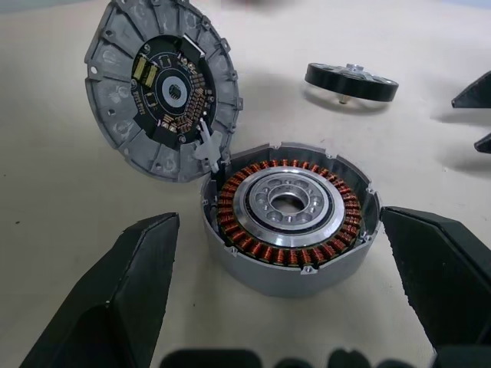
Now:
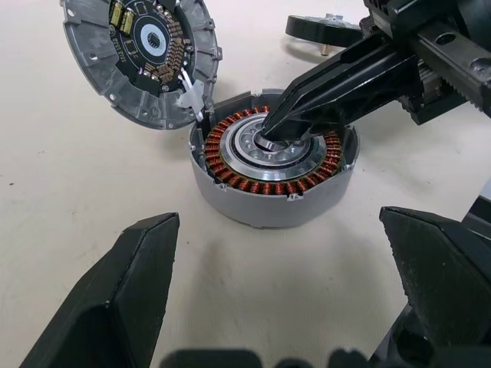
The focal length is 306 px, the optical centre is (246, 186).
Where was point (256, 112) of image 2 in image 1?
[274, 165]
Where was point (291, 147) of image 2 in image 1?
[308, 209]
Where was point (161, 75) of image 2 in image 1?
[179, 126]
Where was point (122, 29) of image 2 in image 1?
[144, 82]
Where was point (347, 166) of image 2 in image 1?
[367, 237]
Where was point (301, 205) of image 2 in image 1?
[316, 280]
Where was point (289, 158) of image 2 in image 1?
[305, 222]
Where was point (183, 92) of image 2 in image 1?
[200, 143]
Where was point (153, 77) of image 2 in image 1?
[170, 128]
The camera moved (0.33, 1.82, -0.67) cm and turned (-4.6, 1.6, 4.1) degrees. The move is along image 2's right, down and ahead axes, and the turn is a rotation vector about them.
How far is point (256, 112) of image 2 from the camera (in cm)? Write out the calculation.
In image 1: (274, 165)
Lens distortion: small
Corrected for the turn = (274, 165) rotated by (4.6, -1.6, -4.1) degrees = (263, 139)
Parallax in y = 139 - 112 = 27 px
Pixels from centre = 139 - 186 = -47 px
Depth = (focal length · move down - pixels from centre · move ahead) / parallax = (306 · 1.82 - (-47) · (-0.67)) / 27 = (556.92 - 31.49) / 27 = 525.43 / 27 = 19.5 cm
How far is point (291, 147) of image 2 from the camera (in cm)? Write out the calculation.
In image 1: (308, 209)
Lens distortion: small
Corrected for the turn = (308, 209) rotated by (4.6, -1.6, -4.1) degrees = (300, 180)
Parallax in y = 180 - 147 = 33 px
Pixels from centre = 180 - 186 = -6 px
Depth = (focal length · move down - pixels from centre · move ahead) / parallax = (306 · 1.82 - (-6) · (-0.67)) / 33 = (556.92 - 4.02) / 33 = 552.9 / 33 = 16.8 cm
